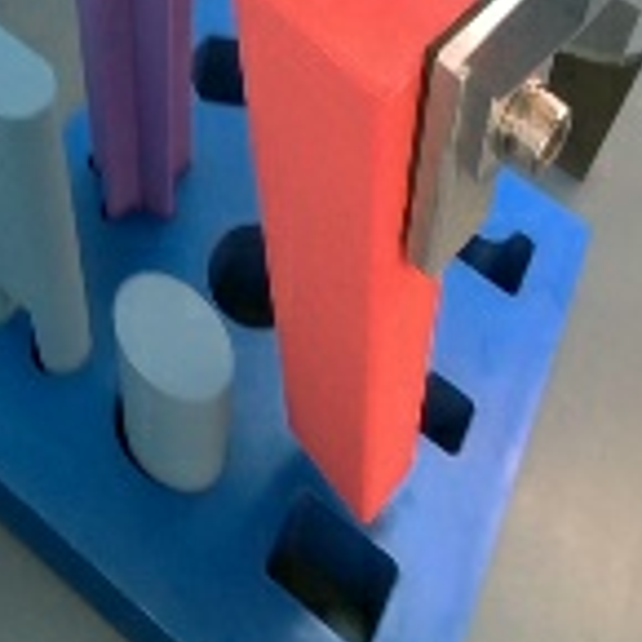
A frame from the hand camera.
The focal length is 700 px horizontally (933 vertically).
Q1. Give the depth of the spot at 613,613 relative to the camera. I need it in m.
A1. Roughly 0.314 m.

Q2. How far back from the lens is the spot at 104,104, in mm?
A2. The camera is 261 mm from the spot at 104,104.

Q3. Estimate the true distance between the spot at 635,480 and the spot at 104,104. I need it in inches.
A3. approx 11.0 in

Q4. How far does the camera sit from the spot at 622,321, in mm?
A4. It's roughly 389 mm from the lens.

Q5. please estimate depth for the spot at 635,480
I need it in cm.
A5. Approximately 34.5 cm.

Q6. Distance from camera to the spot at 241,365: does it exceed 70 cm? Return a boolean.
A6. false

